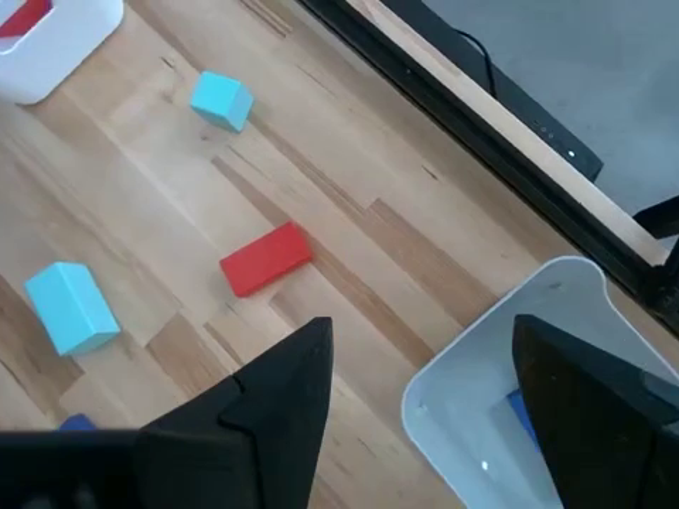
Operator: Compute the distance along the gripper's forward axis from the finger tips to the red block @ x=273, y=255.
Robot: Still 21.6 centimeters.
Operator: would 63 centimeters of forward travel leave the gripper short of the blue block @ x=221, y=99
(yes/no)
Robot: no
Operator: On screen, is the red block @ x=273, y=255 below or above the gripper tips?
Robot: The red block @ x=273, y=255 appears above the gripper tips in the image.
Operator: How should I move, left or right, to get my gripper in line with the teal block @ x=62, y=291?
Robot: I'd say left.
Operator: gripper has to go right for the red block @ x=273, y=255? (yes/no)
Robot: no
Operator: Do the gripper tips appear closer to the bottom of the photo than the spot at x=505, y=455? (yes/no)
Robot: No.
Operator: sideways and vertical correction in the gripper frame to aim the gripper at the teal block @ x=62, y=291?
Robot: Move the gripper 24.0 centimeters left and 8.1 centimeters down.
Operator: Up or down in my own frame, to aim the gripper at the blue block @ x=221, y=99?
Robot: In gripper coordinates, pointing straight at the blue block @ x=221, y=99 requires the gripper to move up.
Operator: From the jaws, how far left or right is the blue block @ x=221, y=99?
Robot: Best guess: 13.0 centimeters left.
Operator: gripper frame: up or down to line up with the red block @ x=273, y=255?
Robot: To aim directly at the red block @ x=273, y=255, the end effector must shift, in its own frame, down.
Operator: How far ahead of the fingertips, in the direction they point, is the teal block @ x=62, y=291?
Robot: 19.7 centimeters ahead.
